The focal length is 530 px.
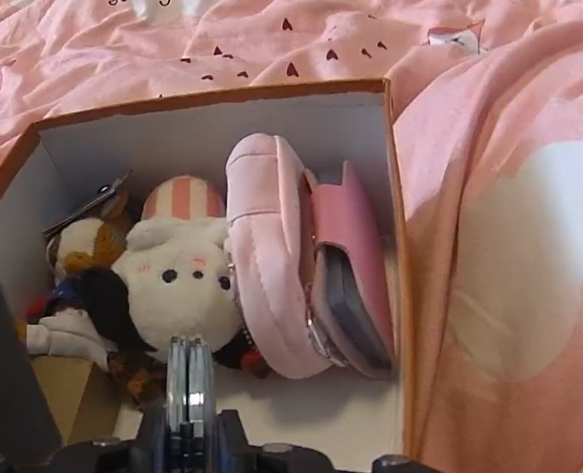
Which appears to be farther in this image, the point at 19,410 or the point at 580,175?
the point at 580,175

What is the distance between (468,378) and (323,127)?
0.505ft

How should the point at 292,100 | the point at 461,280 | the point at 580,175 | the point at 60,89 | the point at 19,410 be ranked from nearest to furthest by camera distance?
the point at 19,410 < the point at 580,175 < the point at 461,280 < the point at 292,100 < the point at 60,89

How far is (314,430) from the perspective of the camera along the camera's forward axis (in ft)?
0.876

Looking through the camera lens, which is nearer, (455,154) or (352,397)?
(352,397)

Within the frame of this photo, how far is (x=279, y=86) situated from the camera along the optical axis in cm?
28.9

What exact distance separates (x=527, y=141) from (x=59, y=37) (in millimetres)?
552

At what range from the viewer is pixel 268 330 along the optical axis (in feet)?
0.793

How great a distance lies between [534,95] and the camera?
33.0 centimetres

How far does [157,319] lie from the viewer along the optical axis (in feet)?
0.858

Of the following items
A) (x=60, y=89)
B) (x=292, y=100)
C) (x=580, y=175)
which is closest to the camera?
(x=580, y=175)

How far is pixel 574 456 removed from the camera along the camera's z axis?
0.590 feet

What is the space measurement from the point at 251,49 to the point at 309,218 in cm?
30.2

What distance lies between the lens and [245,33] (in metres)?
0.532

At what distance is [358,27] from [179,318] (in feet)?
1.179

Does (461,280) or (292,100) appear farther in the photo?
(292,100)

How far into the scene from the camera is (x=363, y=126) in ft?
0.974

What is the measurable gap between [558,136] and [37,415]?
276 mm

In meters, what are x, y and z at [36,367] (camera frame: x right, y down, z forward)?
(-0.134, 0.069, 0.258)

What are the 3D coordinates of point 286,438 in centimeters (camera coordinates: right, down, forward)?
(-0.1, 10.3, 26.5)

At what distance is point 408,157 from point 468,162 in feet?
0.169

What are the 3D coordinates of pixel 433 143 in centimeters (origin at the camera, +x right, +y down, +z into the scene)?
(9.4, -6.1, 34.3)

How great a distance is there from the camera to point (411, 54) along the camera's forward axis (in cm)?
45.0
